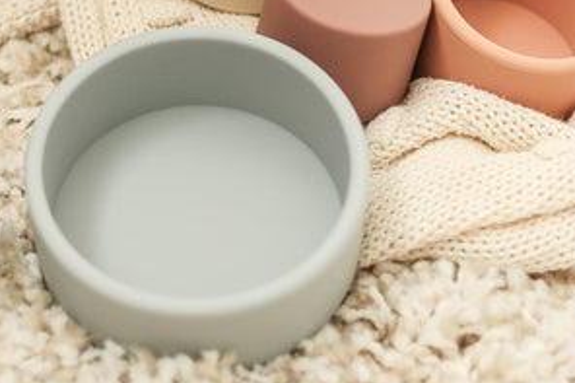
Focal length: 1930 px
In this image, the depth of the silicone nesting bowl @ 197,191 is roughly 547 millimeters.
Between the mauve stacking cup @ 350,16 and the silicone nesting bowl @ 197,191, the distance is 65 millimeters.
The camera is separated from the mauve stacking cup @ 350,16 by 544 millimeters.
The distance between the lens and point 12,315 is 528 millimeters.
